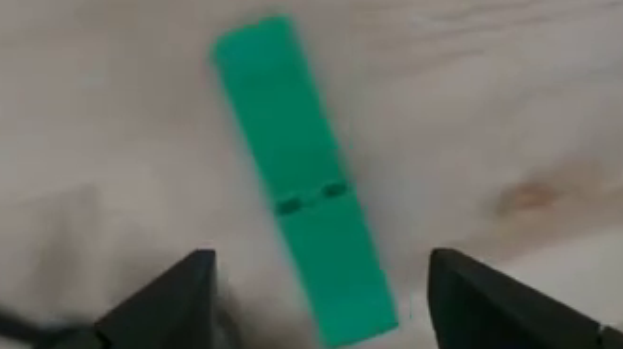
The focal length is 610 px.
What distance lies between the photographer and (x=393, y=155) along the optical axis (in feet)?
0.447

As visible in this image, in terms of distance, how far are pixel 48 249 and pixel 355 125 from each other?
0.244 ft

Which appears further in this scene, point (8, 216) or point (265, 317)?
point (265, 317)

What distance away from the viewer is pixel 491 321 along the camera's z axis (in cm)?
8.5

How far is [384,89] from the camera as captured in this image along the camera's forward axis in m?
0.127

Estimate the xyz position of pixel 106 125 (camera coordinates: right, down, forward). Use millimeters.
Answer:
(-42, -10, 121)

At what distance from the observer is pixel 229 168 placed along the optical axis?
5.16 inches

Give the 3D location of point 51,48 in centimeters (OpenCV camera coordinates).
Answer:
(-4.9, -2.4, 11.1)

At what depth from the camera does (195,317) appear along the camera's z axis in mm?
85

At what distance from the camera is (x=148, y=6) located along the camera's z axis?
0.110m

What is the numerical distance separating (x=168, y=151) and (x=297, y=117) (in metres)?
0.028

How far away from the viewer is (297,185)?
13.2 cm

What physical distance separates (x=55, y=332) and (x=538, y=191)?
0.119 meters

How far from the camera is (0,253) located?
133mm

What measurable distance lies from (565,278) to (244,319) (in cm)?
8.4

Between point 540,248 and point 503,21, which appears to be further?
point 540,248
